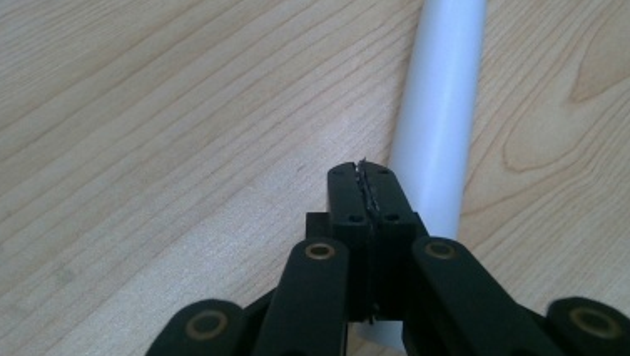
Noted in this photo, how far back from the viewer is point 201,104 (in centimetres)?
13.8

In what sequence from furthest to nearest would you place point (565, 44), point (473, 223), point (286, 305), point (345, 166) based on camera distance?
point (565, 44) > point (473, 223) > point (345, 166) > point (286, 305)

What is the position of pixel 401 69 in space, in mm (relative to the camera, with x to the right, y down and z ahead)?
(35, -44, 145)

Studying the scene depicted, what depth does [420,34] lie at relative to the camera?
0.450ft

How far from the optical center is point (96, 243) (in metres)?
0.12

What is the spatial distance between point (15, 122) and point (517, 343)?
0.17 metres

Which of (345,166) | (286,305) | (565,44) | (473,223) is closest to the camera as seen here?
(286,305)

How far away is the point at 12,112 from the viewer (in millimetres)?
136

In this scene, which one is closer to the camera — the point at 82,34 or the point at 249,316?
the point at 249,316

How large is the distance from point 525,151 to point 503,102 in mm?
21

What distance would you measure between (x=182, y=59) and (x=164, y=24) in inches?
0.74

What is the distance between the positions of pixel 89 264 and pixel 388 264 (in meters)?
0.10

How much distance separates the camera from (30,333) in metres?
0.12

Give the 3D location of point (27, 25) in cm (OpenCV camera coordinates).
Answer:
(-11.6, -6.1, 14.6)

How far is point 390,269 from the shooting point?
0.260 feet

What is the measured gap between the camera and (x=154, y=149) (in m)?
0.13

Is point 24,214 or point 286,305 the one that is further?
point 24,214

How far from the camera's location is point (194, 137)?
5.30 inches

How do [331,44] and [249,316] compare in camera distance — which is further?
[331,44]

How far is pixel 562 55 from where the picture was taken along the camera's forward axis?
0.15 metres

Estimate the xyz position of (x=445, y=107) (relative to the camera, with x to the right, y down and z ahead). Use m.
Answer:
(0.045, -0.024, 0.123)

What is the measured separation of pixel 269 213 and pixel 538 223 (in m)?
0.10

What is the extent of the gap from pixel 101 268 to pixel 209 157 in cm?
5.1
